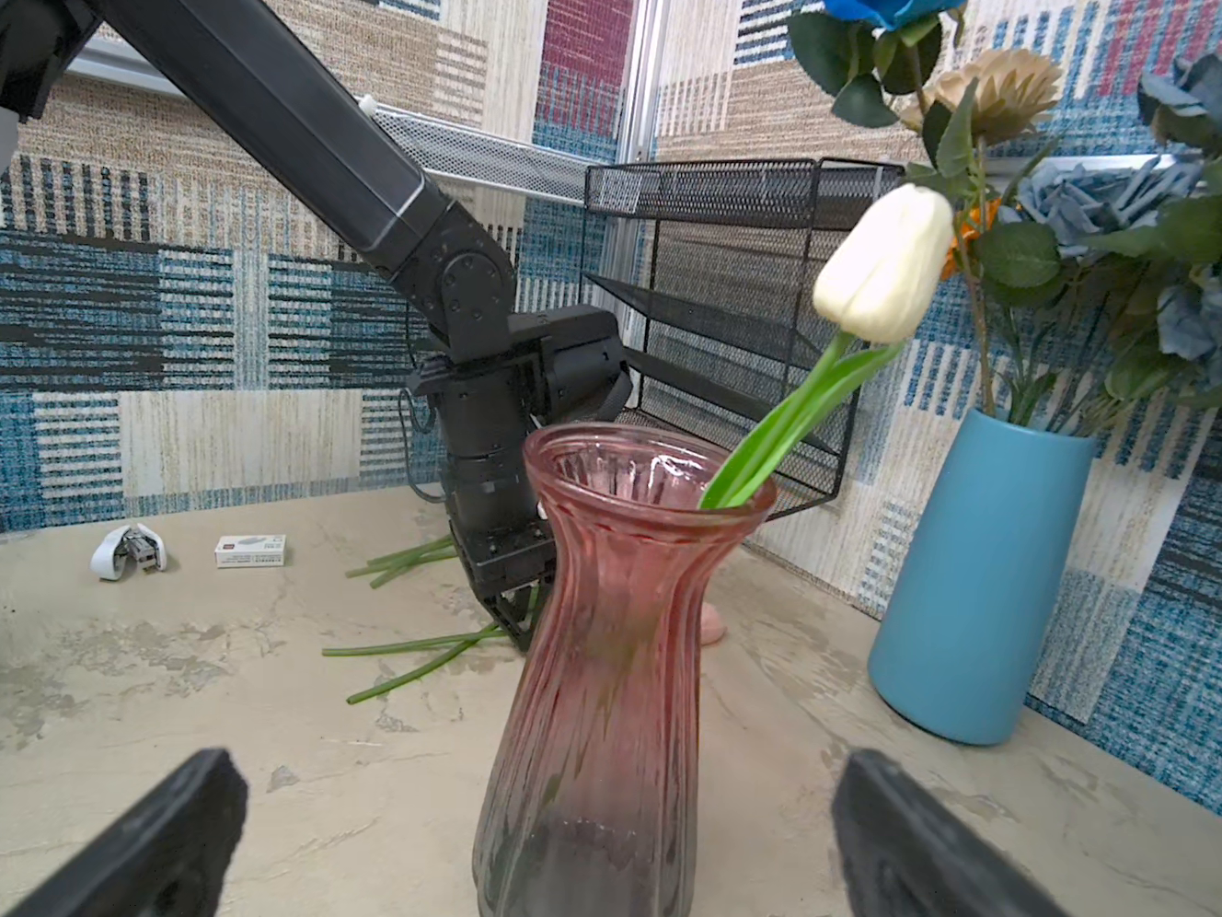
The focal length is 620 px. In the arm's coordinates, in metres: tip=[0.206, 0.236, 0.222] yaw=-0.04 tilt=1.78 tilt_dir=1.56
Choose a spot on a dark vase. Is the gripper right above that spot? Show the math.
Dark vase: at (588, 811)
Spot straight below the gripper: below the picture
Offset right in the picture ≈ 0.037 m
Offset up in the picture ≈ 0.127 m
Picture right, in the arm's axes = (cos(yaw), sin(yaw)) = (cos(-0.04), sin(-0.04)) = (0.999, -0.040)
Picture up, in the arm's axes = (-sin(yaw), cos(yaw)) = (0.040, 0.999)
Move = offset right · picture right + offset up · picture up = 0.037 · (0.999, -0.040) + 0.127 · (0.040, 0.999) = (0.042, 0.125) m
Target = tip + move = (0.206, 0.236) + (0.042, 0.125) = (0.248, 0.361) m
Length of the move = √(0.042² + 0.125²) = 0.132 m
Lined up (within 0.02 m)? 0.132 ≥ 0.02, so no
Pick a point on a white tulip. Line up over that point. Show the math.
White tulip: at (882, 271)
Spot straight below the gripper: below the picture
Offset right in the picture ≈ 0.097 m
Offset up in the picture ≈ 0.114 m
Picture right, in the arm's axes = (cos(yaw), sin(yaw)) = (cos(-0.04), sin(-0.04)) = (0.999, -0.040)
Picture up, in the arm's axes = (-sin(yaw), cos(yaw)) = (0.040, 0.999)
Move = offset right · picture right + offset up · picture up = 0.097 · (0.999, -0.040) + 0.114 · (0.040, 0.999) = (0.101, 0.110) m
Target = tip + move = (0.206, 0.236) + (0.101, 0.110) = (0.307, 0.346) m
Length of the move = √(0.101² + 0.110²) = 0.149 m
Lined up before the move (within 0.02 m)? 0.149 ≥ 0.02, so no
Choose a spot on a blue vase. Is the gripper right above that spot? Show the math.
Blue vase: at (974, 597)
Spot straight below the gripper: below the picture
Offset right in the picture ≈ 0.313 m
Offset up in the picture ≈ 0.301 m
Picture right, in the arm's axes = (cos(yaw), sin(yaw)) = (cos(-0.04), sin(-0.04)) = (0.999, -0.040)
Picture up, in the arm's axes = (-sin(yaw), cos(yaw)) = (0.040, 0.999)
Move = offset right · picture right + offset up · picture up = 0.313 · (0.999, -0.040) + 0.301 · (0.040, 0.999) = (0.325, 0.288) m
Target = tip + move = (0.206, 0.236) + (0.325, 0.288) = (0.531, 0.524) m
Length of the move = √(0.325² + 0.288²) = 0.434 m
Lined up (within 0.02 m)? 0.434 ≥ 0.02, so no
